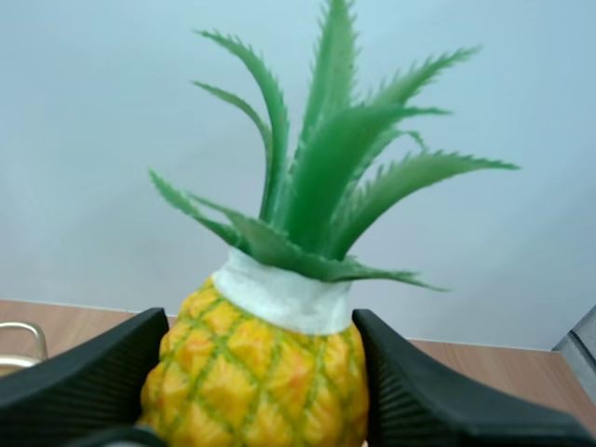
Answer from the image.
Prompt: Between point [465, 63] and point [340, 351], what's closest to the camera? Tell me briefly.
Response: Should be point [340, 351].

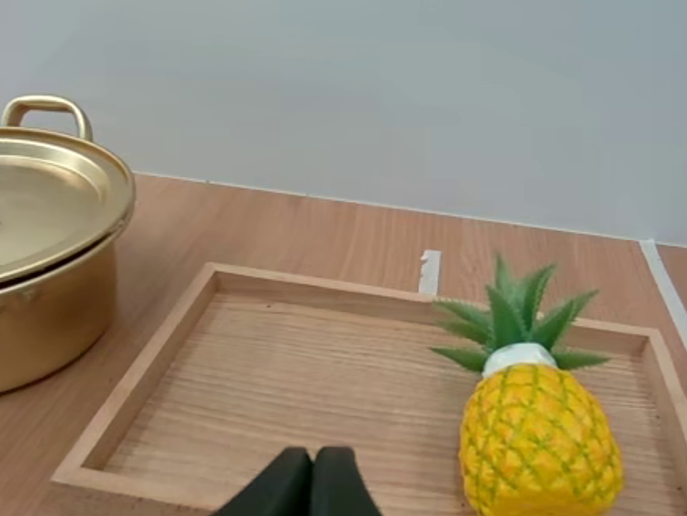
Prompt: Between the pineapple at [540, 454] and the wooden tray at [397, 300], what's closest to the camera? Tell me briefly.
Response: Should be the pineapple.

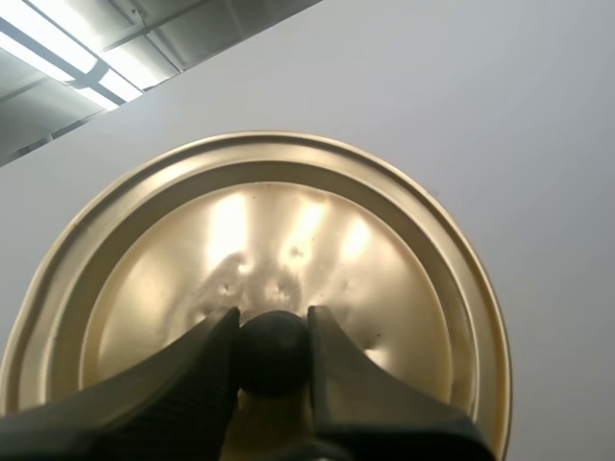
Prompt: Between point [47, 56] and point [556, 101], what's closest to the camera? Tell me briefly.
Response: Should be point [556, 101].

